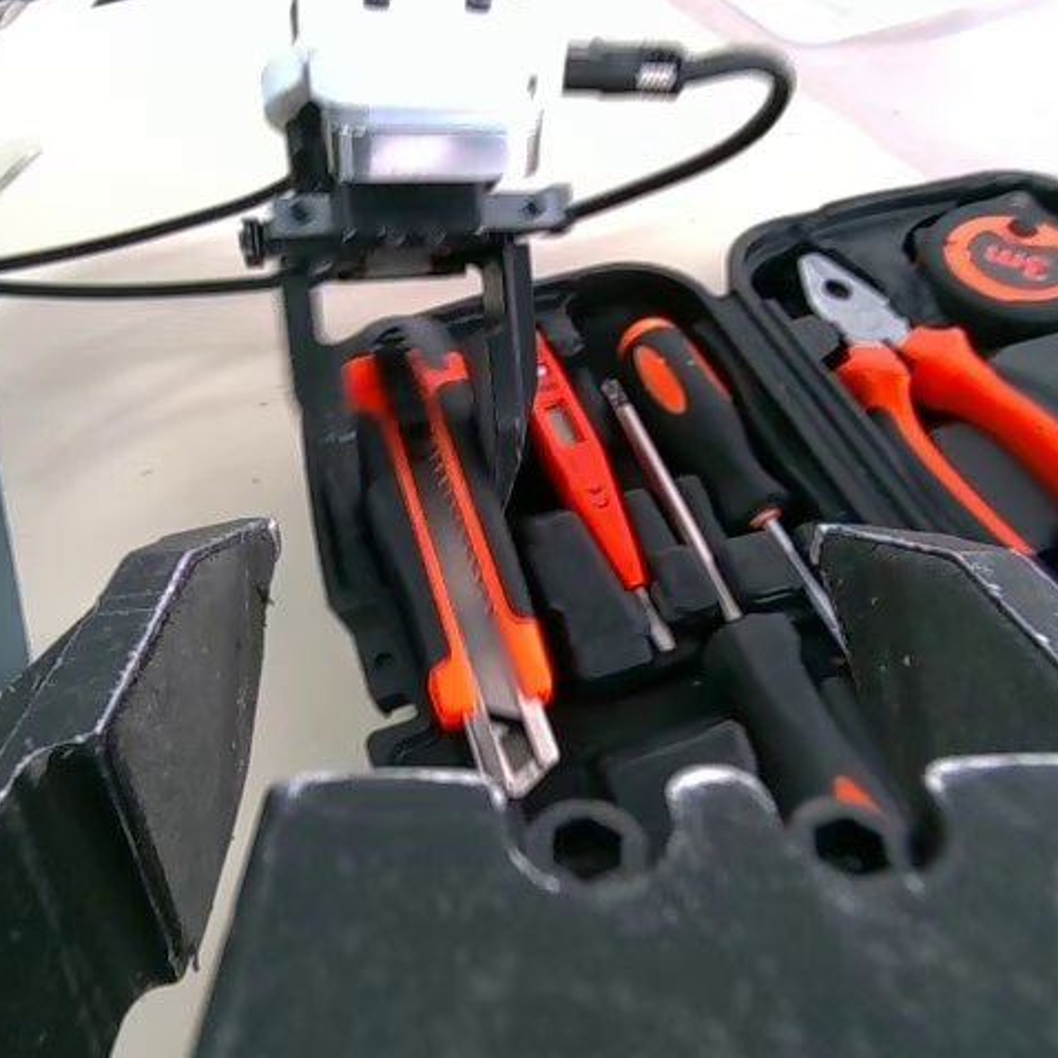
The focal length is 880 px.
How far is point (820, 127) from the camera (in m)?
0.404
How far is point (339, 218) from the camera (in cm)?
20.0
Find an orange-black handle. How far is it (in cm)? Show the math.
Position in the image: (870, 372)
Opposite edges: (853, 349), (1024, 554)
Apparent size = sqrt((1024 - 853)**2 + (554 - 349)**2) = 267 px
Actual size ~ 7.9 cm
Depth = focal length * actual size / apparent size = 880 * 7.9 / 267 = 26.0 cm
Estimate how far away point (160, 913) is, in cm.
6.6
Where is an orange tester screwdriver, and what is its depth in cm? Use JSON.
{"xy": [567, 439], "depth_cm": 26.2}
